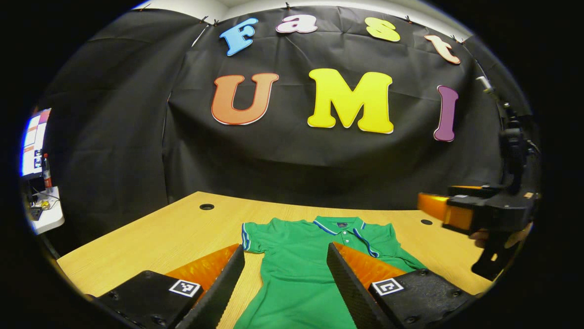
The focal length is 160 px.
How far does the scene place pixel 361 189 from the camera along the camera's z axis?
0.602m

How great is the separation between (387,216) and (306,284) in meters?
0.409

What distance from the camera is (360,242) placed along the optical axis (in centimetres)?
32.2

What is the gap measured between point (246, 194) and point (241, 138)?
280 mm

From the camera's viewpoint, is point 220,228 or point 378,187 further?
point 378,187

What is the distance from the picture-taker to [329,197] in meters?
0.633

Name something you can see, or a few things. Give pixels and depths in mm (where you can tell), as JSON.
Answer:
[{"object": "bottle", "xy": [45, 171]}, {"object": "monitor", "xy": [32, 141]}, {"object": "wooden table", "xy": [166, 235], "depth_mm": 271}, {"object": "green polo shirt", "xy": [299, 265], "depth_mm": 255}]

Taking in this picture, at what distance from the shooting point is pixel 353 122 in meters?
0.567

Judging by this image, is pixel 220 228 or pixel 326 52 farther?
pixel 326 52

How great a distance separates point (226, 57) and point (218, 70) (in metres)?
0.109

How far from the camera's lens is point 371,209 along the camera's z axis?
0.601 m

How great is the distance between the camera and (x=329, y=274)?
0.756ft

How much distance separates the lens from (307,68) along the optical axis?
0.577 m

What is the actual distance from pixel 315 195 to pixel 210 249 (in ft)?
1.530

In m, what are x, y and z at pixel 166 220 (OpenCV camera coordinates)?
(-0.379, 0.189, 0.340)

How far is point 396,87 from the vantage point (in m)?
0.480

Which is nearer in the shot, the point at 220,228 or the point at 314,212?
the point at 220,228

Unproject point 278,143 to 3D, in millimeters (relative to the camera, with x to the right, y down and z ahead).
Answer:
(-55, -98, 631)
